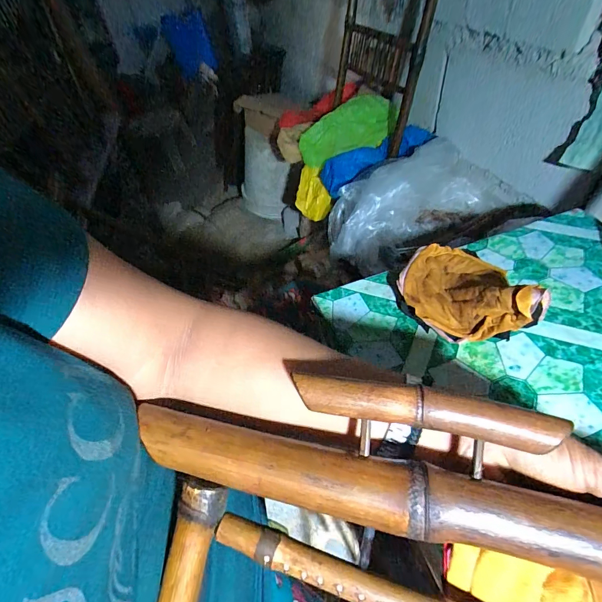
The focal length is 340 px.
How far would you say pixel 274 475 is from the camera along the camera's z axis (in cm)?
20.4

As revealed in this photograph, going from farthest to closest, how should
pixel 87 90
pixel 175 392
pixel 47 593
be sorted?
pixel 87 90
pixel 175 392
pixel 47 593

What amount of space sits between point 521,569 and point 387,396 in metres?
0.125

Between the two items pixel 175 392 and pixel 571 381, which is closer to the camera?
pixel 175 392

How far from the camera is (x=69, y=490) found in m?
0.161

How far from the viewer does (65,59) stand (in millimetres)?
1241

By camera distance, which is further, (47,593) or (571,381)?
(571,381)

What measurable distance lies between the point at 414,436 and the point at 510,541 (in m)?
0.068

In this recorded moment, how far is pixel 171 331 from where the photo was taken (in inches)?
9.62

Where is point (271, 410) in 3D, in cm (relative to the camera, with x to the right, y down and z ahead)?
(-2.1, 7.9, 24.7)

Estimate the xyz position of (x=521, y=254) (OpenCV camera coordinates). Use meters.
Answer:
(0.285, -0.061, 0.443)

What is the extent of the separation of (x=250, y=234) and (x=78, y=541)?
139.7 centimetres

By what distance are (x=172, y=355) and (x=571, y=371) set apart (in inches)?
14.67

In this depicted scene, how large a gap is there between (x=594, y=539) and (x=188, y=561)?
223 mm

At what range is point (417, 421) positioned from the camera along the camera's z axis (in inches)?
8.01

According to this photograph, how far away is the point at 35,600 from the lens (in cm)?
13.8

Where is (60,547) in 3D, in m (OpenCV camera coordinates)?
(-0.106, 0.109, 0.152)

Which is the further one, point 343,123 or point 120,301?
point 343,123

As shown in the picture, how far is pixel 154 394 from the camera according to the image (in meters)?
0.254

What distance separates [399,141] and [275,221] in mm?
661

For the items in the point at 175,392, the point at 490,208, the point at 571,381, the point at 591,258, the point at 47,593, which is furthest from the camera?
the point at 490,208

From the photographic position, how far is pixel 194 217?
1626 millimetres

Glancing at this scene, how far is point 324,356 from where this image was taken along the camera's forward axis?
26.0cm
